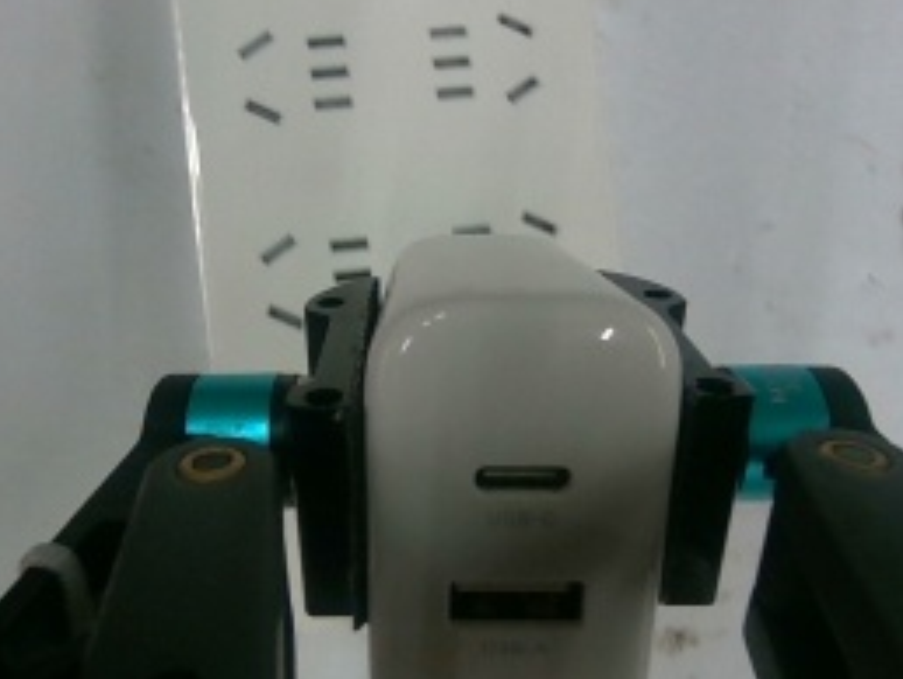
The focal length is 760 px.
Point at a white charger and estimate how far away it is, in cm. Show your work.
Location: (516, 505)
Opposite edges: (369, 497), (666, 497)
Size in pixels = 666 - 369 = 297 px
True size ≈ 3.4 cm
Distance from the camera = focal length × true size / size in pixels = 760 × 3.4 / 297 = 8.7 cm
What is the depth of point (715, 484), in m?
0.090
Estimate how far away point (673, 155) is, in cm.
19.2
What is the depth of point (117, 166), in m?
0.181
